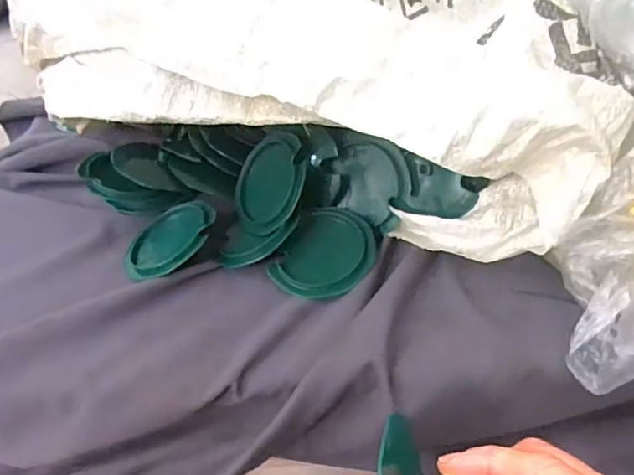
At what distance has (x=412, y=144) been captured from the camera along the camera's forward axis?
277 millimetres

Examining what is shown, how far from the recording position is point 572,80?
288mm

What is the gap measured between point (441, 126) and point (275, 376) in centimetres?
17.1

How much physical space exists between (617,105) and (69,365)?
0.351 meters

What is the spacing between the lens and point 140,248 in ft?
1.332

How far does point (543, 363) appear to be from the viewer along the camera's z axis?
30.9 cm

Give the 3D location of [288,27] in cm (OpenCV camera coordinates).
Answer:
(-1.5, -10.9, 29.5)

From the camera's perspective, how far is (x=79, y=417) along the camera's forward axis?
0.322m

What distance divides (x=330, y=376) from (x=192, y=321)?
10.3 centimetres

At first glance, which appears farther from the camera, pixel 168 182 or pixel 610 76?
pixel 168 182

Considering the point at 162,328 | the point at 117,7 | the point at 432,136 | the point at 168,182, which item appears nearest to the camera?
the point at 432,136

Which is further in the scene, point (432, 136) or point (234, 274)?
point (234, 274)

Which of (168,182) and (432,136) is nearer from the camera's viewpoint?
(432,136)

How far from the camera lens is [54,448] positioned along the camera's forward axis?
0.326 meters

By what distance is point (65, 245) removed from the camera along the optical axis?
415 mm

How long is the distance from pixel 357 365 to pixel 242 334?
80mm

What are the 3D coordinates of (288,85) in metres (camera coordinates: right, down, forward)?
(-0.015, -0.078, 0.287)

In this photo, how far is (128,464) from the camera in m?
0.359

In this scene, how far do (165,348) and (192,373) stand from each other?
0.028 metres

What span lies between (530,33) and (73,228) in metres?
0.352

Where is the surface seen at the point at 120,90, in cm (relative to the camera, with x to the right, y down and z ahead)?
(-11.3, -8.3, 32.2)

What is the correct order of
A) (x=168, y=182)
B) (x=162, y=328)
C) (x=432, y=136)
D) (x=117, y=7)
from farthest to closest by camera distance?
(x=168, y=182), (x=162, y=328), (x=117, y=7), (x=432, y=136)

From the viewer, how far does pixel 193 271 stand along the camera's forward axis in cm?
38.5
